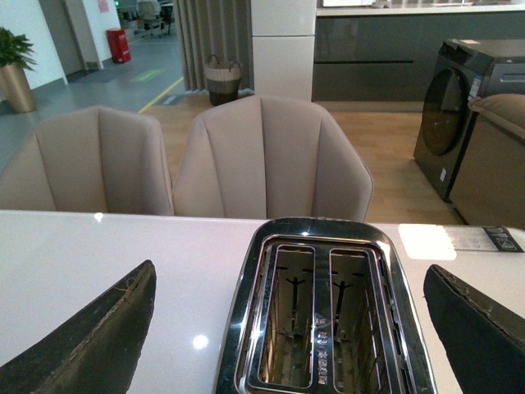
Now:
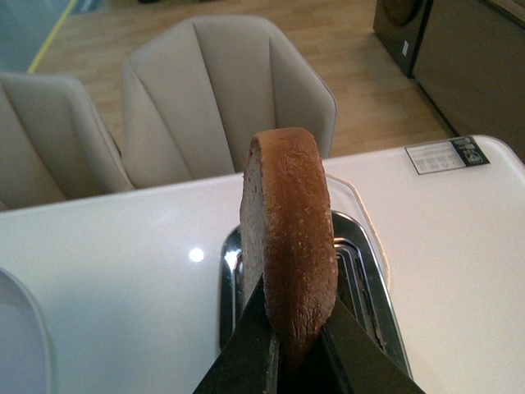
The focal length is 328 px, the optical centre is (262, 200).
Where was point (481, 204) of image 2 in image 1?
[516, 287]
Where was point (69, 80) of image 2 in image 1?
[150, 118]
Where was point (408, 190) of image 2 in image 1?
[437, 261]
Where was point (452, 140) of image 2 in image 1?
[485, 227]
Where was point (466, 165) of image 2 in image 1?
[499, 250]
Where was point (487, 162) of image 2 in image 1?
[521, 251]
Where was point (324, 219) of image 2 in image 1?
moved
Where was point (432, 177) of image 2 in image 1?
[463, 254]
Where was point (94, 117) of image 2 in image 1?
[160, 150]
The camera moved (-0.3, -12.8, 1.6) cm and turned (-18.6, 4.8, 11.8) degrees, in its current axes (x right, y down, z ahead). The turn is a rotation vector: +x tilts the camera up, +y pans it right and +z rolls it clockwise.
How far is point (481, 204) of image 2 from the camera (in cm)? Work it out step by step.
In image 1: (516, 287)
Lens distortion: small
Without the rotation = (516, 287) rotated by (18.6, -4.8, -11.8) degrees = (474, 130)
Shift in y = 130 - 204 = -74 px
Pixels from centre = 130 - 200 = -70 px
Depth = (focal length * move down - pixels from centre * move ahead) / shift = (328 * (-12.8) - (-70) * 1.6) / (-74) = (-4198.4 - (-112)) / (-74) = -4086.4 / (-74) = 55.2 cm
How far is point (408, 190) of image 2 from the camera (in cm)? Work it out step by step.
In image 1: (437, 261)
Lens distortion: small
Without the rotation = (437, 261) rotated by (18.6, -4.8, -11.8) degrees = (402, 121)
Shift in y = 121 - 190 = -69 px
Pixels from centre = 121 - 200 = -79 px
Depth = (focal length * move down - pixels from centre * move ahead) / shift = (328 * (-12.8) - (-79) * 1.6) / (-69) = (-4198.4 - (-126.4)) / (-69) = -4072 / (-69) = 59.0 cm
